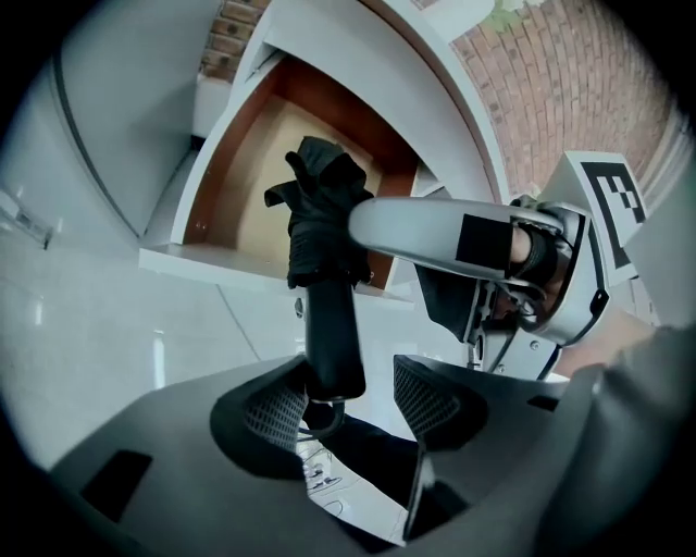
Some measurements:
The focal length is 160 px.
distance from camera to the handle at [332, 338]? About 77 mm.
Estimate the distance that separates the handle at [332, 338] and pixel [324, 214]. The distance is about 74 mm.
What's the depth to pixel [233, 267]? Roughly 105 mm.
